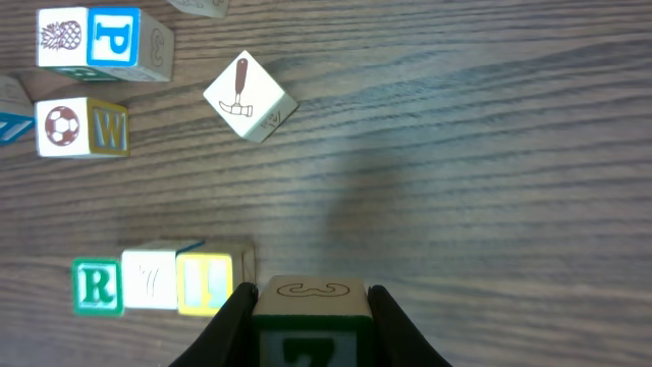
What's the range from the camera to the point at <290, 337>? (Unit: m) 0.073 m
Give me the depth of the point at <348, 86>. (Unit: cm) 17.9 cm
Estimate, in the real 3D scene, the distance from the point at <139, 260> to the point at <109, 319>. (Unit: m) 0.072 m
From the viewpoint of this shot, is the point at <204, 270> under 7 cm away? no
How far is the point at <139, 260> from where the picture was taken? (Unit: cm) 16.7 cm
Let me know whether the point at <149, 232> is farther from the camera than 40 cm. no
